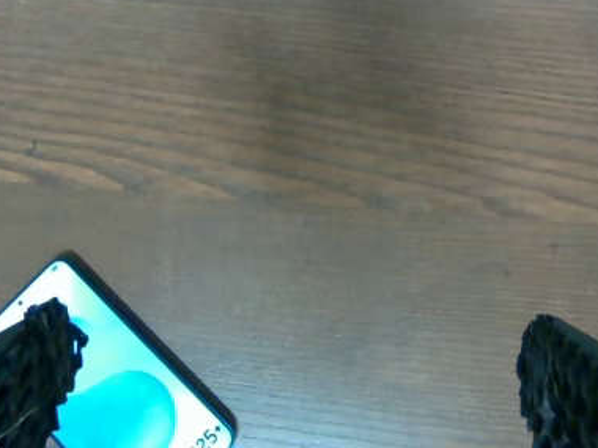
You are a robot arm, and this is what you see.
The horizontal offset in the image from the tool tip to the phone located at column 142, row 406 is 3.6 in left.
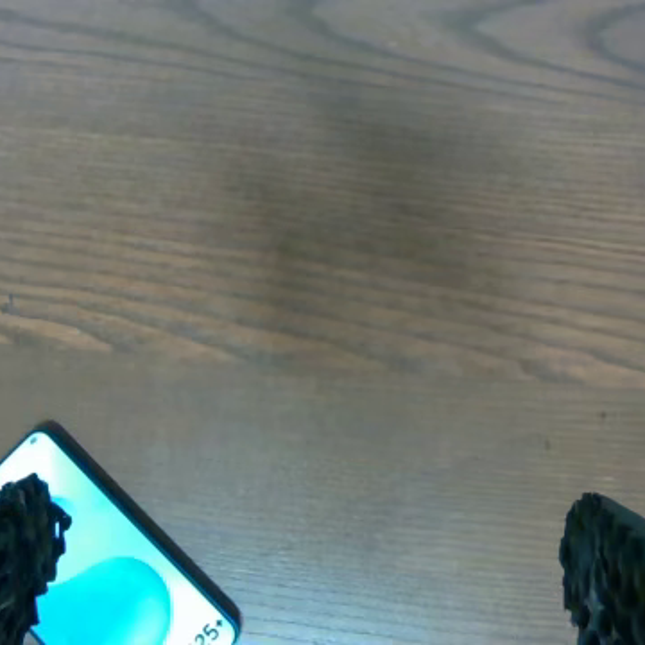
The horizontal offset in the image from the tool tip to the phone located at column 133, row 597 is 3.6 in left.
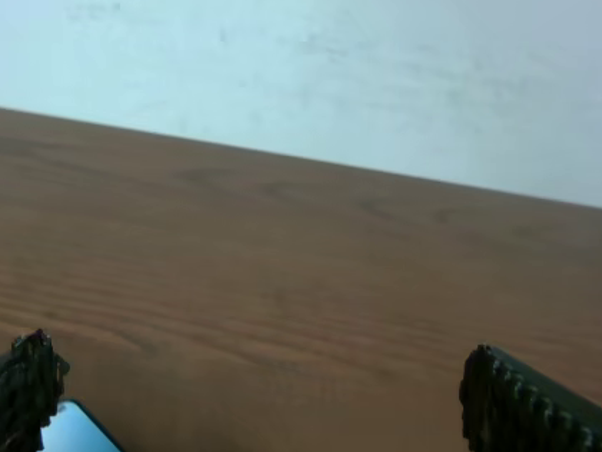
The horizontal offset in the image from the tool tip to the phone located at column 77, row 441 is 3.7 in left.
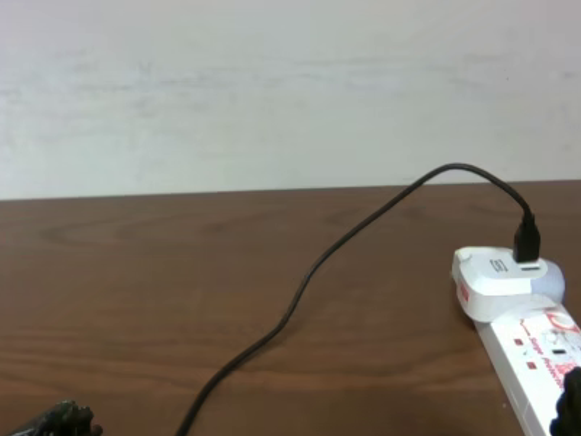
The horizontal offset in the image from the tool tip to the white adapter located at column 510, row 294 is 5.5 in right.
